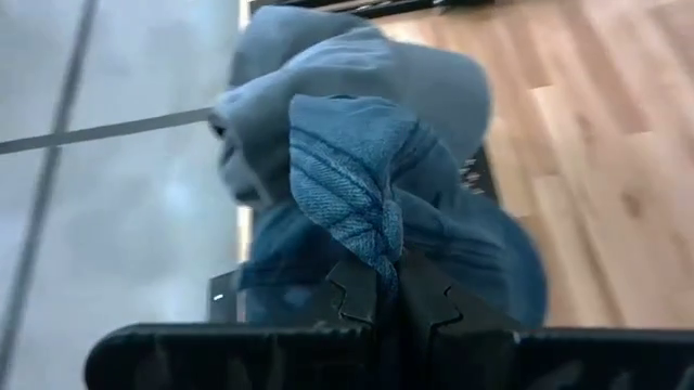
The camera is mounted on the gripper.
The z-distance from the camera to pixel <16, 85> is 189.7 cm.
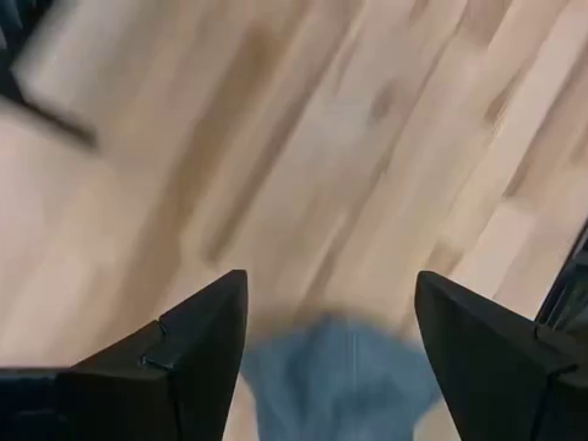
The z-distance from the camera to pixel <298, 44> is 38.9 cm.
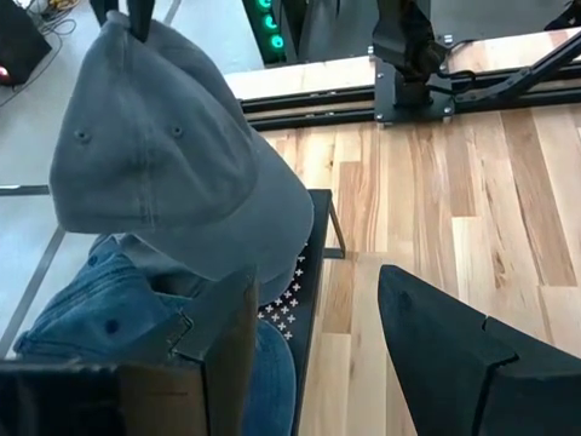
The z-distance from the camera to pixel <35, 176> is 230.8 cm.
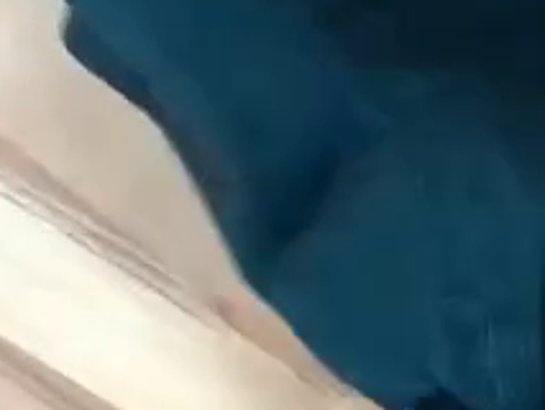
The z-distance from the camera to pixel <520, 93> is 11.5 cm.
